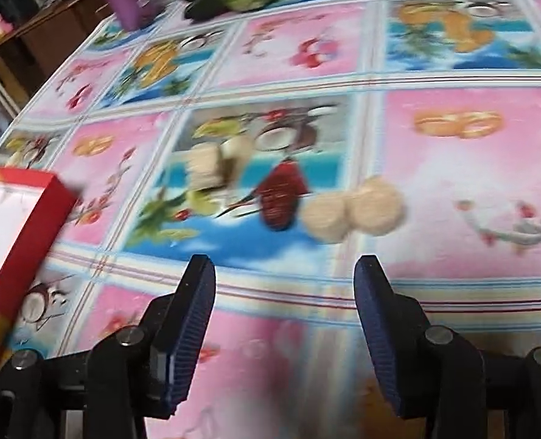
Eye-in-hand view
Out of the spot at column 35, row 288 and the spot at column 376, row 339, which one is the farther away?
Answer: spot at column 35, row 288
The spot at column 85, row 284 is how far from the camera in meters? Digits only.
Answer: 0.207
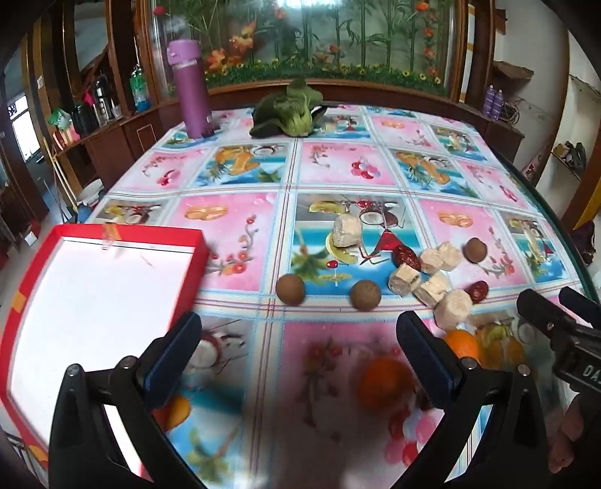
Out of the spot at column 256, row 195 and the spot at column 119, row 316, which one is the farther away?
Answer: spot at column 256, row 195
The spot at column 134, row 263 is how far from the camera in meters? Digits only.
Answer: 0.185
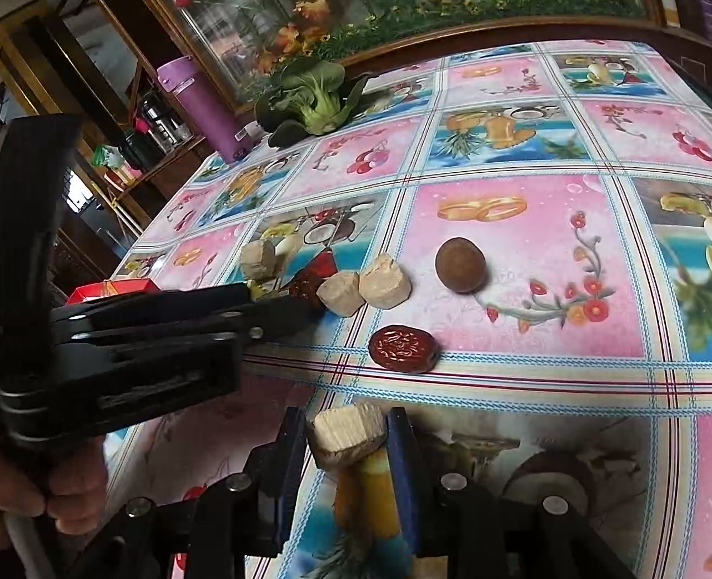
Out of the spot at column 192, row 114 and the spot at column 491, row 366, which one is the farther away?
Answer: spot at column 192, row 114
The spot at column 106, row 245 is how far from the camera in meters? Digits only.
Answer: 2.996
